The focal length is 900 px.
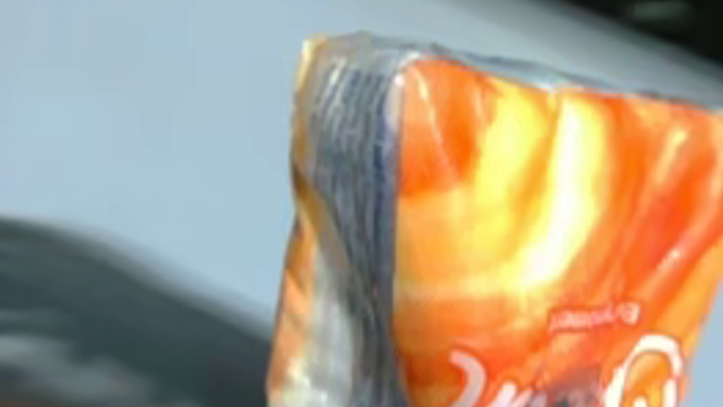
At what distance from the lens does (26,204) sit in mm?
666

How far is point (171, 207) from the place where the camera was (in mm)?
626

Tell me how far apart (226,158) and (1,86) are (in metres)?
0.17

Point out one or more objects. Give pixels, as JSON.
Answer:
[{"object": "glossy orange plastic snack packet", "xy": [501, 331]}]

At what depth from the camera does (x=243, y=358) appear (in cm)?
33.5

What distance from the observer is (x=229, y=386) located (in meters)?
0.34

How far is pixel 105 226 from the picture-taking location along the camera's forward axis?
2.128 ft

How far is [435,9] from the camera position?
53.2 centimetres

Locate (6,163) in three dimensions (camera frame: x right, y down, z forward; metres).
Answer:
(-0.247, -0.029, 0.662)

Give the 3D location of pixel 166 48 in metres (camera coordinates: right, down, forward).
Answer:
(-0.124, -0.101, 0.593)

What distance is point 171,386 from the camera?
1.139ft

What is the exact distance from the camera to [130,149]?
24.57 inches
